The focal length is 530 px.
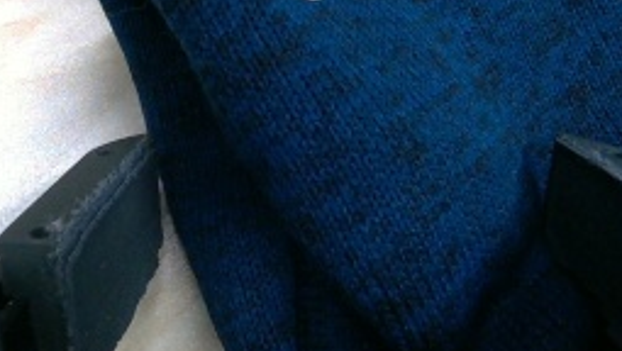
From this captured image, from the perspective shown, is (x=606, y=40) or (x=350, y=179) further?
(x=606, y=40)

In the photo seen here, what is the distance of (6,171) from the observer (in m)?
0.104

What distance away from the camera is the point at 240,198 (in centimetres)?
9.0

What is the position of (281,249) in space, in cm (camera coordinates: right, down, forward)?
(-0.5, 1.2, 8.9)

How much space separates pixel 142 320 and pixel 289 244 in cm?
3.4

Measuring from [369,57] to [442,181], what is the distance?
0.024 m

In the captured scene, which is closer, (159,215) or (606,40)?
(159,215)

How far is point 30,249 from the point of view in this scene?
0.199ft

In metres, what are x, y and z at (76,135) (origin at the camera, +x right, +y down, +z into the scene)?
(-0.049, -0.008, 0.109)

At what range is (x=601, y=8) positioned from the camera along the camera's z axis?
0.375 feet

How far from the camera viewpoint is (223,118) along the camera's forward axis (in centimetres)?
8.2

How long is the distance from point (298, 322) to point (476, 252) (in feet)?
0.103

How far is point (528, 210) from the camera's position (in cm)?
9.7

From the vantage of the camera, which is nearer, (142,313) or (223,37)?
(223,37)

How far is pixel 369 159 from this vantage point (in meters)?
0.083

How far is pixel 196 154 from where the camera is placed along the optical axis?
0.091m

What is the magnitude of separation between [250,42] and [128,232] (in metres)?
0.034

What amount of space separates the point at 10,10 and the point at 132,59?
4.6cm

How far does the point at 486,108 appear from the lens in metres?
0.098

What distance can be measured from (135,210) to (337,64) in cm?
3.9

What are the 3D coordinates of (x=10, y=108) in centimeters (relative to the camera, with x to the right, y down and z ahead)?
(-6.2, -1.4, 10.8)
